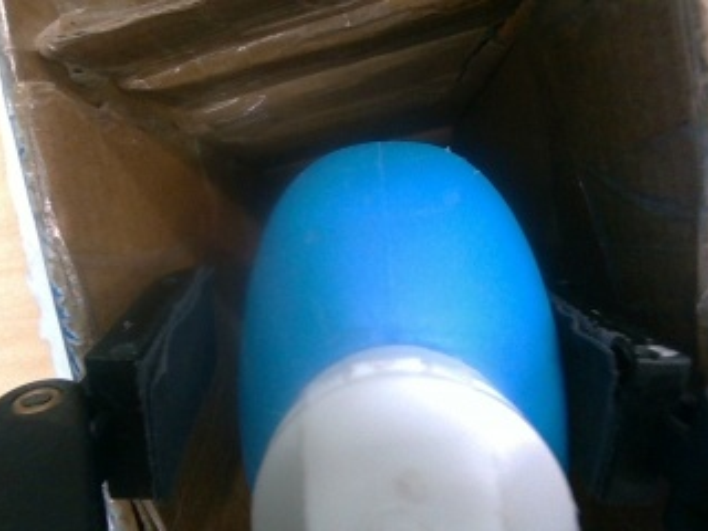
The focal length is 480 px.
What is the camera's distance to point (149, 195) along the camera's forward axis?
9.2cm

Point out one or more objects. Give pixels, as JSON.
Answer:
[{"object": "bottle", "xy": [403, 299]}]

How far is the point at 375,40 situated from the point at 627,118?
5.8 centimetres

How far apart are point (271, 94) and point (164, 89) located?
32 mm

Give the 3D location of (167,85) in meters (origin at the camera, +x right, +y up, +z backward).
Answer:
(-0.044, 0.042, -0.109)

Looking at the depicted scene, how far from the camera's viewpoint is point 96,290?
70mm

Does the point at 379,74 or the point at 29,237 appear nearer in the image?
the point at 379,74

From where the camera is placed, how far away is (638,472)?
7.2 cm

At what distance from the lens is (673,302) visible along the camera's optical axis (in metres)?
0.070

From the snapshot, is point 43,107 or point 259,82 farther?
point 259,82

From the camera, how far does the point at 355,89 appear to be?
137 mm

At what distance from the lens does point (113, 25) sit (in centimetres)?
8.0

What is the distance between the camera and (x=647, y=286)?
7.5cm

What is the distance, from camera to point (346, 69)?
129 millimetres

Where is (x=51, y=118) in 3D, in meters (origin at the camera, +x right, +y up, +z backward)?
(-0.052, 0.026, -0.079)

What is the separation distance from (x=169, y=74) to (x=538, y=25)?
8.4 centimetres

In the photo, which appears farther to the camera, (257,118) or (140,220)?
(257,118)

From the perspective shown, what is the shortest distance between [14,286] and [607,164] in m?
0.300
